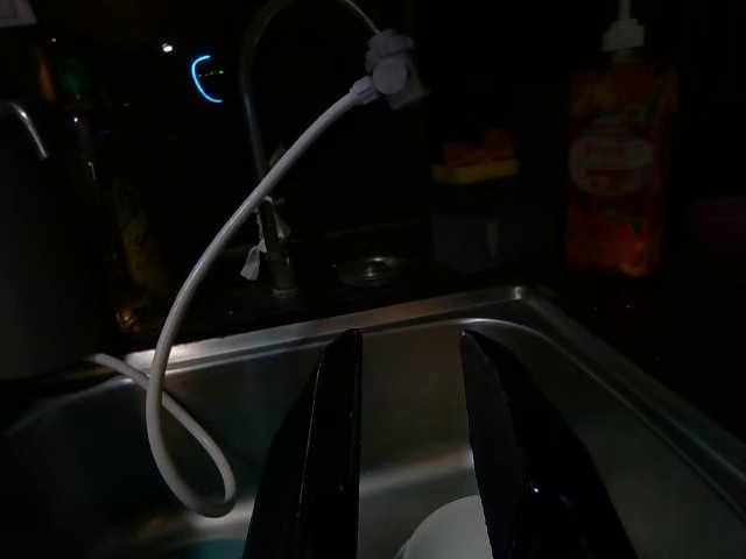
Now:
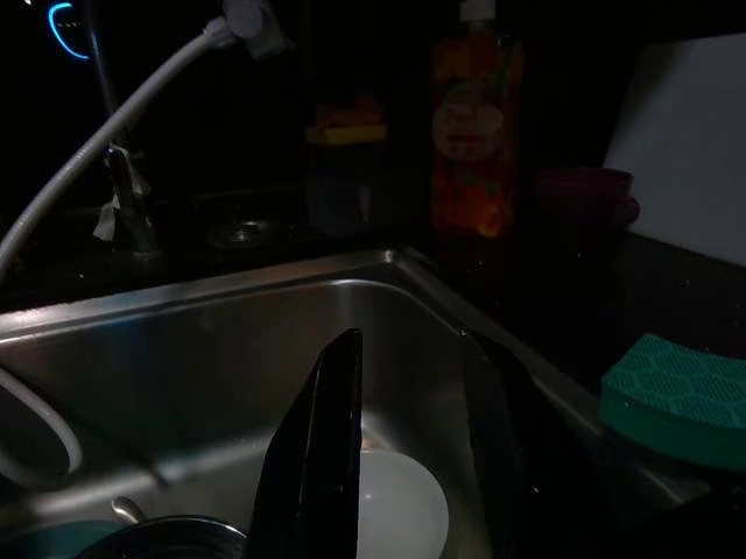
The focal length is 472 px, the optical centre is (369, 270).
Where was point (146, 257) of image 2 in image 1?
[284, 295]
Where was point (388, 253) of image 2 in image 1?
[518, 290]
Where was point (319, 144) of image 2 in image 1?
[449, 183]
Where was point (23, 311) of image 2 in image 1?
[185, 344]
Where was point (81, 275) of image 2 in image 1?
[230, 312]
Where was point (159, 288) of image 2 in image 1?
[297, 325]
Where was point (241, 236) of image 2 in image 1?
[370, 274]
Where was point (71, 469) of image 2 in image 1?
[227, 497]
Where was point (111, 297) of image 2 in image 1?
[256, 333]
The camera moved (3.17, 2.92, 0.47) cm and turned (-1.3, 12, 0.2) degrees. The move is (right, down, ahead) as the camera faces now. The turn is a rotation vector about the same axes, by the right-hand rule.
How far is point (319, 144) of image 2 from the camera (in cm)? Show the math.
Same point in image 1: (449, 183)
Lens distortion: small
Without the rotation = (449, 183) rotated by (1.3, -12, -0.2) degrees = (349, 173)
Disparity in x = 349 − 319 = 30 px
Pixels from centre = 349 − 369 = -20 px
Depth = (focal length × move right − pixels from centre × move ahead) ÷ disparity = (472 × 3.17 − (-20) × 0.47) ÷ 30 = (1496.24 − (-9.4)) ÷ 30 = 1505.64 ÷ 30 = 50.2 cm
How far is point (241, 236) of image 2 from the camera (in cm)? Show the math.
Same point in image 1: (370, 274)
Lens distortion: small
Without the rotation = (370, 274) rotated by (1.3, -12, -0.2) degrees = (270, 263)
Disparity in x = 270 − 241 = 29 px
Pixels from centre = 270 − 369 = -99 px
Depth = (focal length × move right − pixels from centre × move ahead) ÷ disparity = (472 × 3.17 − (-99) × 0.47) ÷ 29 = (1496.24 − (-46.53)) ÷ 29 = 1542.77 ÷ 29 = 53.2 cm
